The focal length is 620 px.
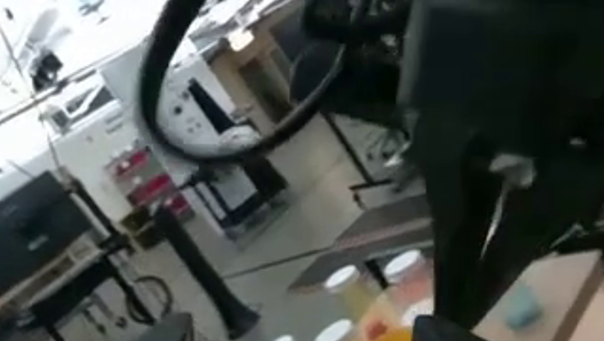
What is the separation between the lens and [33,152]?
4618 millimetres

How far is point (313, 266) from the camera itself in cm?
400.5

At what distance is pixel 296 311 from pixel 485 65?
3472 mm

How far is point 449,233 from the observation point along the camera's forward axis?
23.8 centimetres

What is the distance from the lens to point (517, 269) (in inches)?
9.05

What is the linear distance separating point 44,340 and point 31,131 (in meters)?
2.038

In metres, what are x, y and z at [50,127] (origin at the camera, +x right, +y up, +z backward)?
(-1.973, 0.333, -4.698)

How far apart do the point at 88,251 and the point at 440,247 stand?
335.8cm

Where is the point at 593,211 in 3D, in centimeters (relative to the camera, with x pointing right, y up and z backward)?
(9.5, -1.4, -21.0)

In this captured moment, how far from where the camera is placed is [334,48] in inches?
9.52

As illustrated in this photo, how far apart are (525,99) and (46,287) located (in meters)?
3.399

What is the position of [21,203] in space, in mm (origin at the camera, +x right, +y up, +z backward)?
(-1488, -174, -3136)

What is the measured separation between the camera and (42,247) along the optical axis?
3159 mm

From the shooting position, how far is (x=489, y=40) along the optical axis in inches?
6.82

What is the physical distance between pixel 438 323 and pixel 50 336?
3.466m

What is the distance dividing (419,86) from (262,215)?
5582 mm

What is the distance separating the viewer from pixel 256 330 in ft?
11.924

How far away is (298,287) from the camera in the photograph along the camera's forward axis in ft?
12.816
